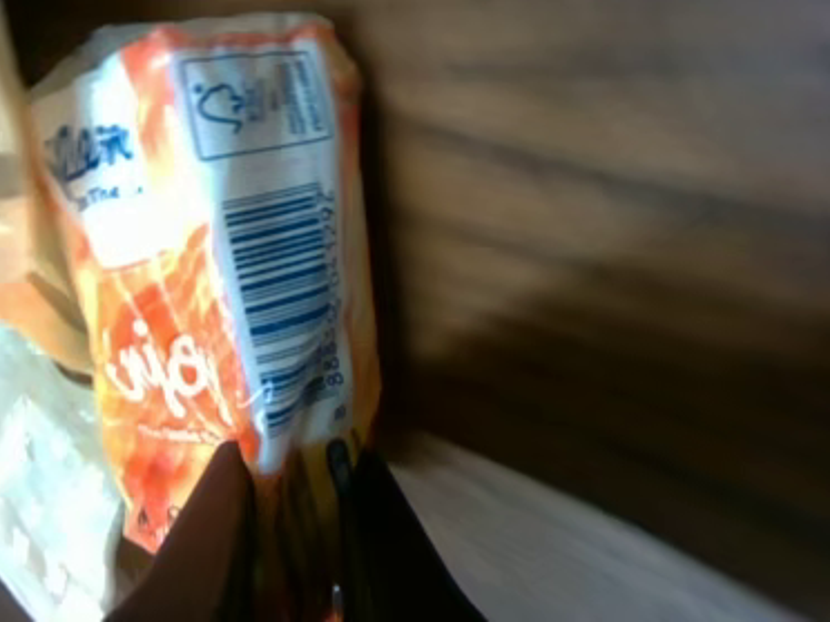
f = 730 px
Prompt: So if I just push forward from here, do I pass within 2.3 cm of the orange packet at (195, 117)?
[a] No [b] Yes
Response: [a]

